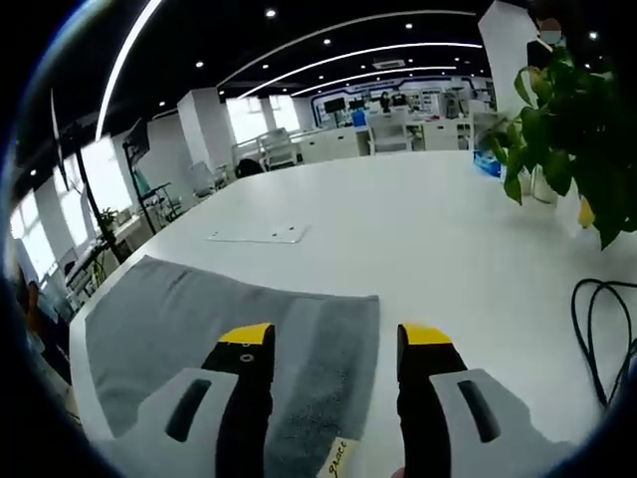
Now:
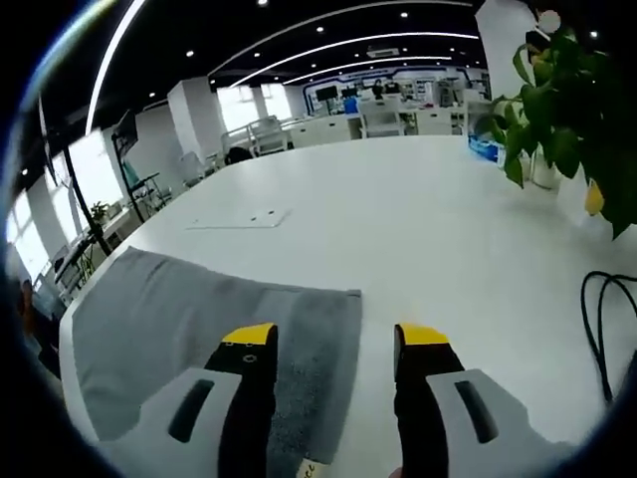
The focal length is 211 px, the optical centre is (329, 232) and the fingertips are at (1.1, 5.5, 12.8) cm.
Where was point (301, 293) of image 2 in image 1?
[326, 300]
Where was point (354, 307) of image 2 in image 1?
[373, 311]
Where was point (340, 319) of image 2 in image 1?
[361, 322]
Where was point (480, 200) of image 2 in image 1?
[483, 215]
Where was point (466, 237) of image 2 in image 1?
[469, 251]
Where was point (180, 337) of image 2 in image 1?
[208, 341]
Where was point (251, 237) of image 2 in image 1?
[272, 251]
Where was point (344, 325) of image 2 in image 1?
[365, 327]
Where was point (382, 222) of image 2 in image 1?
[394, 238]
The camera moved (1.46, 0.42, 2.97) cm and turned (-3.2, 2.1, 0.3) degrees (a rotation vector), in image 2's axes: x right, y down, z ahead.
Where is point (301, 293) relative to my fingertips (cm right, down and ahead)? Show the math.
In image 1: (326, 300)
Lens distortion: small
Without the rotation = (326, 300) rotated by (3.2, -2.1, -0.3) degrees = (319, 287)
Disparity in x = 319 - 301 = 18 px
Pixels from centre = 319 - 329 = -10 px
Depth = (focal length * move right - pixels from centre * move ahead) / disparity = (211 * 1.46 - (-10) * 2.97) / 18 = (308.06 - (-29.7)) / 18 = 337.76 / 18 = 18.8 cm
Right of the camera ≈ -2.6 cm
Down from the camera ≈ 5.6 cm
From the fingertips = (right, down, depth) - fingertips = (-2.6, 5.6, 18.8) - (1.1, 5.5, 12.8) = (-3.7, 0.1, 6.0) cm
Would closing now pinch that exact spot? no
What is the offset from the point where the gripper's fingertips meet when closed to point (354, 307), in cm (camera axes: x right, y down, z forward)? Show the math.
In image 1: (373, 311)
Lens distortion: too large to triangulate
Depth ≈ 16.7 cm
Right of the camera ≈ 2.0 cm
Down from the camera ≈ 6.3 cm
From the fingertips = (right, down, depth) - fingertips = (2.0, 6.3, 16.7) - (1.1, 5.5, 12.8) = (0.9, 0.8, 3.9) cm
Would closing now pinch that exact spot? no
